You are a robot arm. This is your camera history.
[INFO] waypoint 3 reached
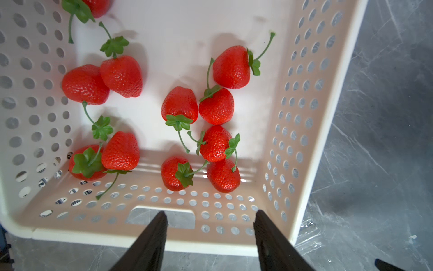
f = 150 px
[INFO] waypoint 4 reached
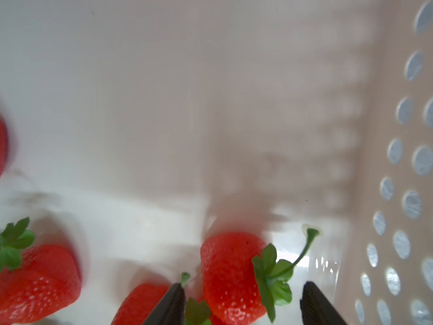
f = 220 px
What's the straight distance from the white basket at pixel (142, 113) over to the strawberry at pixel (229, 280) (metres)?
0.092 m
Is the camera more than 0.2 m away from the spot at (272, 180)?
no
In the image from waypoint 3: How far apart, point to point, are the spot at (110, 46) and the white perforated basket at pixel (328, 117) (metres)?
0.210 m
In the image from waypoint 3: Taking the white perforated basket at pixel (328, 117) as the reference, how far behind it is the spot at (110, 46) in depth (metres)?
0.030 m
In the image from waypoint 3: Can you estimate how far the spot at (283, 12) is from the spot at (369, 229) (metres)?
0.322 m
